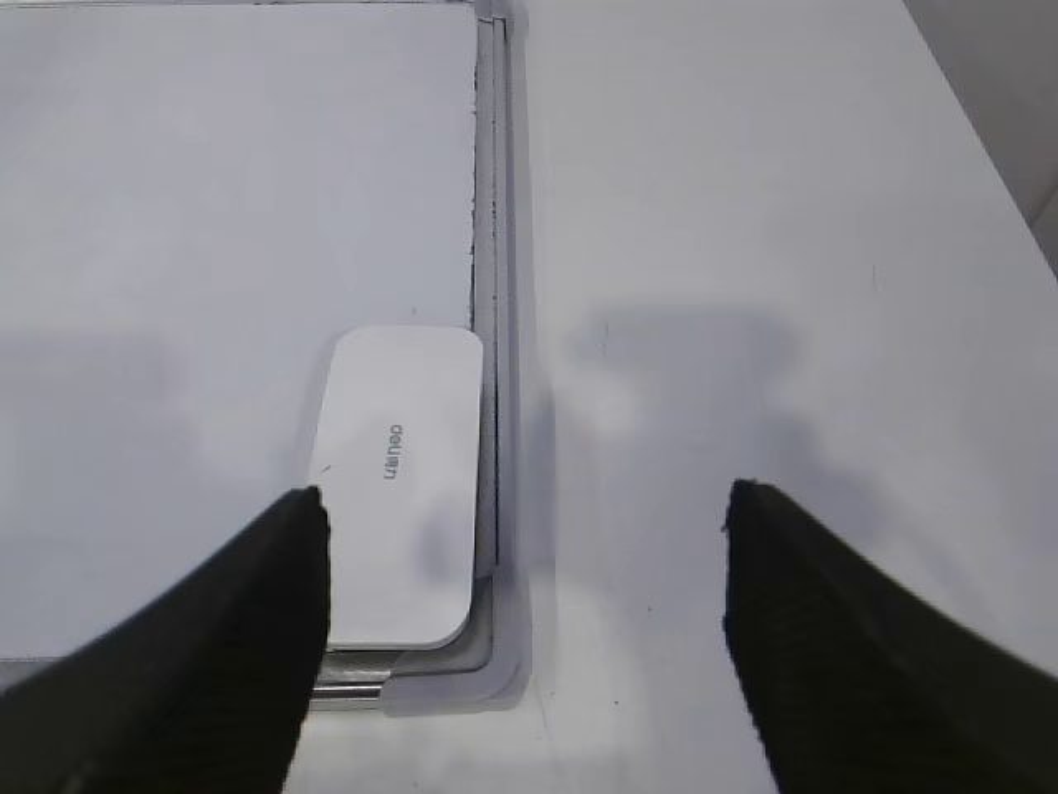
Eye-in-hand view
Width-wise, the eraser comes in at 2.2 inches.
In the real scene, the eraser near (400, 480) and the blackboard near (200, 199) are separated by 8.8 inches, point to point.
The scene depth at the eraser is 11.3 inches.
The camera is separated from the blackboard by 16.6 inches.
